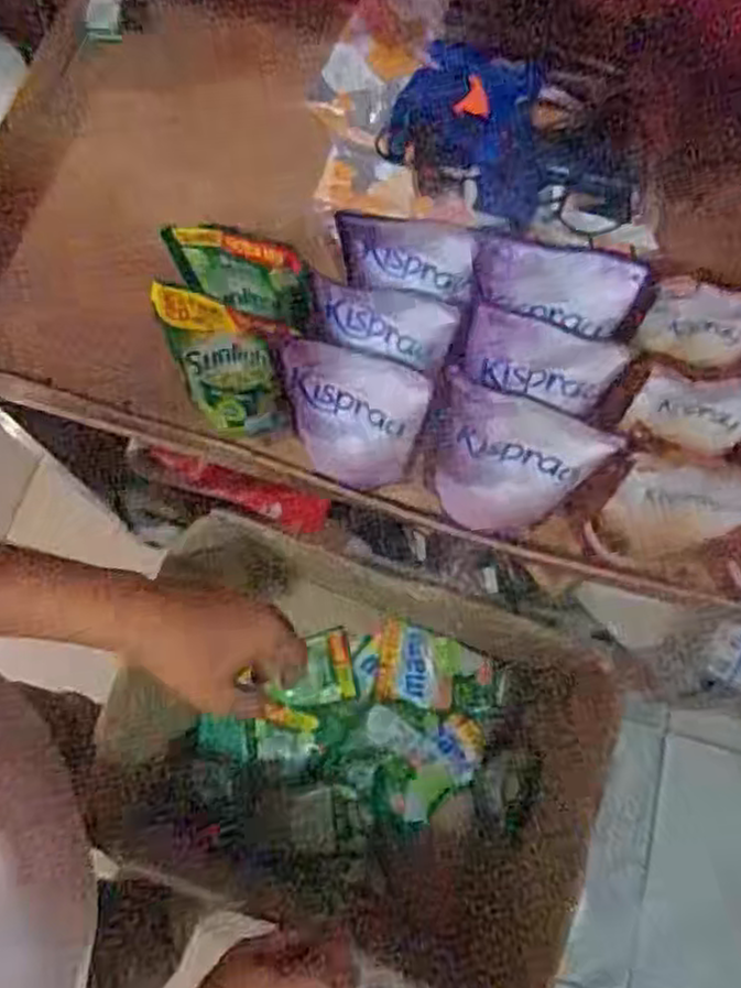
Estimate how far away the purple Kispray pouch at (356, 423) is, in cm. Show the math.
Edge pixels: (286, 393), (433, 393)
Real size: about 10.7 cm
Apparent size = 433 - 286 = 147 px
Focal length: about 790 px
Depth = focal length * real size / apparent size = 790 * 10.7 / 147 = 57.5 cm
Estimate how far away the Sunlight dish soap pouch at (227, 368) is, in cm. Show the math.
Edge pixels: (180, 285), (244, 438)
Real size: about 12.4 cm
Apparent size = sqrt((244 - 180)^2 + (438 - 285)^2) = 166 px
Depth = focal length * real size / apparent size = 790 * 12.4 / 166 = 59.0 cm
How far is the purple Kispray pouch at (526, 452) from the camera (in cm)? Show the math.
Edge pixels: (447, 377), (620, 448)
Real size: about 13.0 cm
Apparent size = sqrt((620 - 447)^2 + (448 - 377)^2) = 187 px
Depth = focal length * real size / apparent size = 790 * 13.0 / 187 = 54.9 cm
